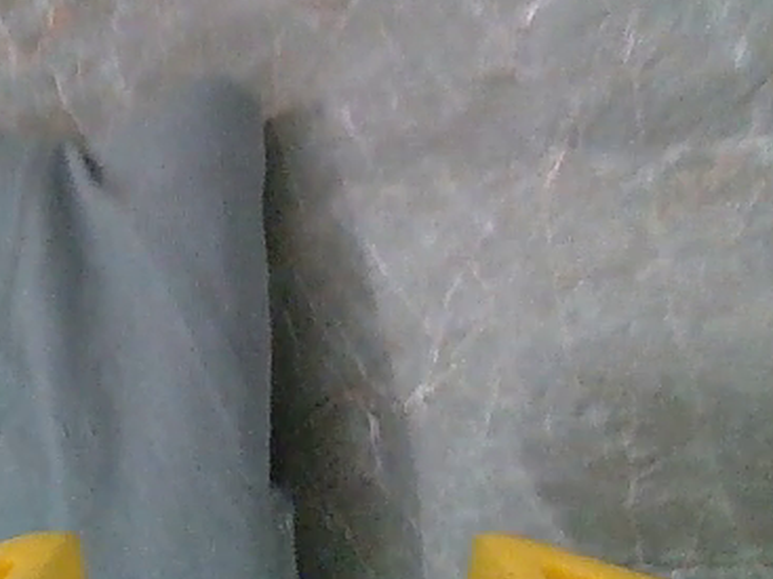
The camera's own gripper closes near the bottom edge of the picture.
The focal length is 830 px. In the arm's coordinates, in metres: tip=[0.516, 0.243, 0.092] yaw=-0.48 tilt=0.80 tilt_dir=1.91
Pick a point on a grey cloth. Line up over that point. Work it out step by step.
Grey cloth: pixel (34, 354)
Spot straight below the gripper: (503, 475)
Error right in the image ≈ -0.090 m
Error up in the image ≈ 0.021 m
Image right, in the arm's axes = (cos(yaw), sin(yaw)) = (cos(-0.48), sin(-0.48)) = (0.887, -0.462)
Image up, in the arm's axes = (-sin(yaw), cos(yaw)) = (0.462, 0.887)
Move = error right * image right + error up * image up = -0.090 * (0.887, -0.462) + 0.021 * (0.462, 0.887) = (-0.070, 0.060) m
New position = tip + move = (0.516, 0.243) + (-0.070, 0.060) = (0.446, 0.303) m
Distance to move = sqrt((-0.070)^2 + 0.060^2) = 0.092 m
Lined up before the move (within 0.02 m)? 0.092 >= 0.02, so no
